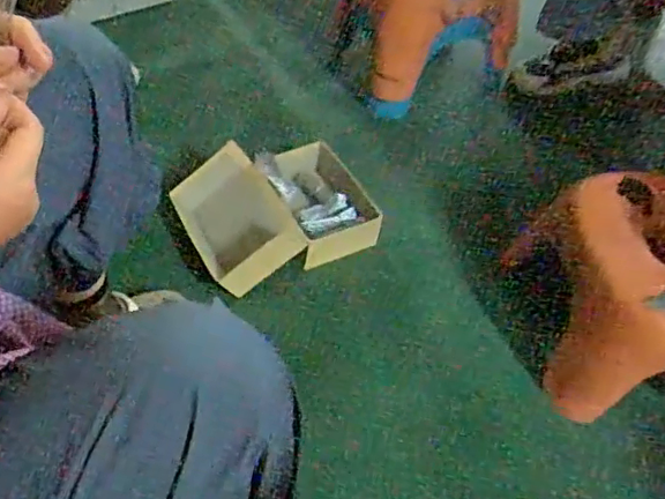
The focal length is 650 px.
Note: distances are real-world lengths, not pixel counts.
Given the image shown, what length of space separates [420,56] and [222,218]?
49.3 cm

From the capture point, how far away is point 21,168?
35.1 centimetres

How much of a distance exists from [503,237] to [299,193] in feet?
1.067

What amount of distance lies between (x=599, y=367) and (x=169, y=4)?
1145 millimetres

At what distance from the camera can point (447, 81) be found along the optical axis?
127.3cm

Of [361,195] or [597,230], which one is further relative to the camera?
[361,195]

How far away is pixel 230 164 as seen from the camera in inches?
40.03

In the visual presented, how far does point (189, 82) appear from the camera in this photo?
124.7 cm

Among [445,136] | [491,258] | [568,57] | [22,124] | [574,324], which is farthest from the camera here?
[568,57]

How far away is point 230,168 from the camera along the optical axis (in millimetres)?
1016

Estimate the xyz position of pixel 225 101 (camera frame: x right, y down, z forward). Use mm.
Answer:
(-210, -288, 1231)

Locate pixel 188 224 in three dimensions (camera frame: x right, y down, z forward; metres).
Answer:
(-0.228, -0.040, 0.993)

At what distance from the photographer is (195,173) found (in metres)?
1.009

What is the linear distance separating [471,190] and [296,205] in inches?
10.85

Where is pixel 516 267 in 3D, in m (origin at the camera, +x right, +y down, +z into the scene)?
(0.256, 0.025, 0.976)

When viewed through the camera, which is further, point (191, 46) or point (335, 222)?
point (191, 46)

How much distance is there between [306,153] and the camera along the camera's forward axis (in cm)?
112.7

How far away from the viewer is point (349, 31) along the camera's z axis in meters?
1.238

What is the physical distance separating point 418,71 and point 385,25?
0.103 m

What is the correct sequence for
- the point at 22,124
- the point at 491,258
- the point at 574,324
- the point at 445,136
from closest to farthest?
the point at 22,124
the point at 574,324
the point at 491,258
the point at 445,136

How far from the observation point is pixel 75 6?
1.285 meters

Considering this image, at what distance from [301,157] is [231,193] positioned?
17.0 centimetres
